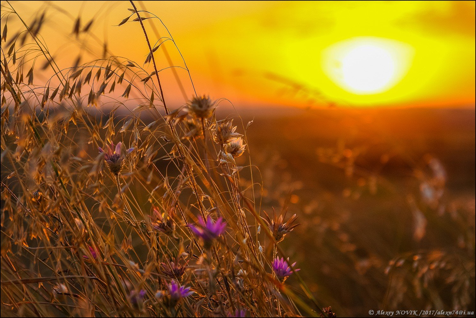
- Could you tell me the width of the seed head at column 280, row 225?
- 1.2 inches
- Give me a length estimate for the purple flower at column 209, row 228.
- 1.1 inches
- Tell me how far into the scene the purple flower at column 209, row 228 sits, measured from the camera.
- 15.0 inches
